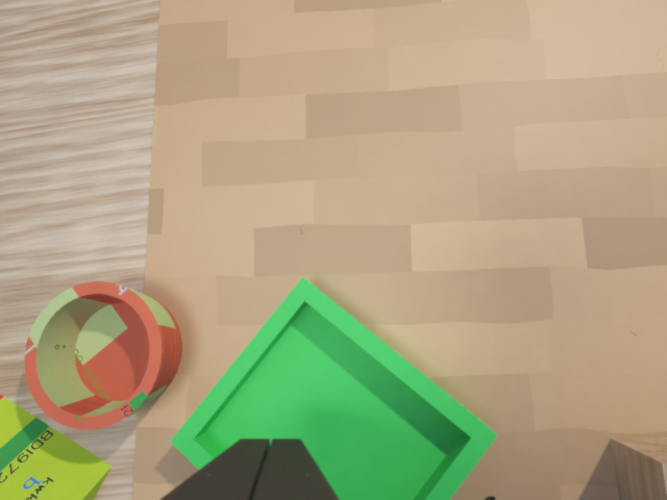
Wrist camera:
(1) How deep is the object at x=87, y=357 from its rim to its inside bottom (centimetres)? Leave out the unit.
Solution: 1.7
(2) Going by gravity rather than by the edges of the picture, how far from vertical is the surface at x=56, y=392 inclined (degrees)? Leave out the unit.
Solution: 6
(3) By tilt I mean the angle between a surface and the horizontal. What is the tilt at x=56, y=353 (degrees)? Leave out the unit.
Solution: 83
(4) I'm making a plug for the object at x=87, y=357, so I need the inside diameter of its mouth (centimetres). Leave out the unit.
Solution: 4.2
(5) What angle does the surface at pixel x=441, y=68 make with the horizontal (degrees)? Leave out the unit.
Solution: 0
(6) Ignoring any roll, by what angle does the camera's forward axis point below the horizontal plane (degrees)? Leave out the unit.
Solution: 79
